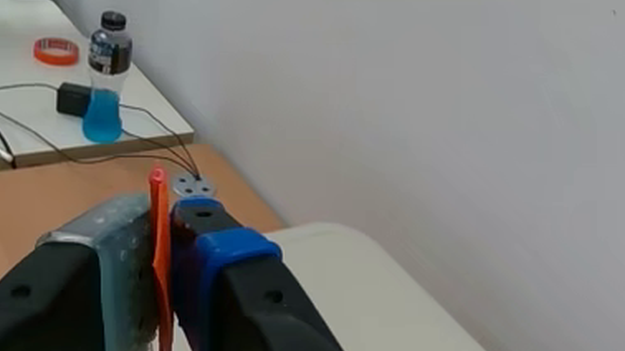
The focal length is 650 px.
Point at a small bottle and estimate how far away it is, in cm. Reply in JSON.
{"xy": [111, 45], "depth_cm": 101.4}
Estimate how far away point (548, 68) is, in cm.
63.5
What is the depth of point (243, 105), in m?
1.08
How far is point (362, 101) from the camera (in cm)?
85.3
